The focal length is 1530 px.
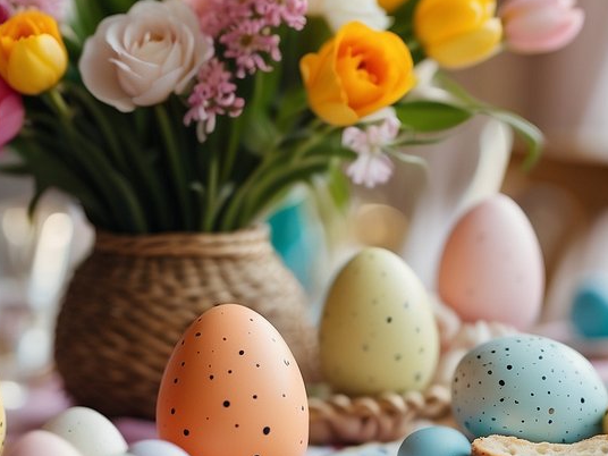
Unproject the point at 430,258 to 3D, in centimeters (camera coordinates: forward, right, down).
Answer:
(383, 32, 8)

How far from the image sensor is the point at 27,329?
1.49 m

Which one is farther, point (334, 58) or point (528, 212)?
point (528, 212)

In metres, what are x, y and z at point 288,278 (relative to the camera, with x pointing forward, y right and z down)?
(1.26, -0.01, 0.04)

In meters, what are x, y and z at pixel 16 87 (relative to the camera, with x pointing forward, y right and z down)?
(1.11, -0.21, -0.10)

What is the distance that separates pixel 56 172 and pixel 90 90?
0.13m

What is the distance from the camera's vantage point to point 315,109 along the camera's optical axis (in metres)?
1.10

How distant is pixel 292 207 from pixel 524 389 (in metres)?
0.77

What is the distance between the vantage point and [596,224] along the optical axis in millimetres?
2501

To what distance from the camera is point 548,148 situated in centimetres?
270

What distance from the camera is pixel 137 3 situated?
1.10m

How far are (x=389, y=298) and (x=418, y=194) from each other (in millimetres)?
1760

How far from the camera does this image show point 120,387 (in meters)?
1.21

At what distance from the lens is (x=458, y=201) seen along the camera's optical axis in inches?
158

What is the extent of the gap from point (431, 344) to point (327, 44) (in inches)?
10.0

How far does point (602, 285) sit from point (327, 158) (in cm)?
60

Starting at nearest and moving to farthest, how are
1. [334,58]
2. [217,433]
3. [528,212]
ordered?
1. [217,433]
2. [334,58]
3. [528,212]

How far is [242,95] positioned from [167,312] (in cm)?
18

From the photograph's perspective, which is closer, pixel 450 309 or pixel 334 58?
pixel 334 58

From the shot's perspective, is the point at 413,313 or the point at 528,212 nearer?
the point at 413,313

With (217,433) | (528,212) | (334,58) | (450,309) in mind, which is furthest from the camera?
(528,212)

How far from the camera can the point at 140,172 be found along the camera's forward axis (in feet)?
3.95

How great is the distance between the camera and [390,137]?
1150mm
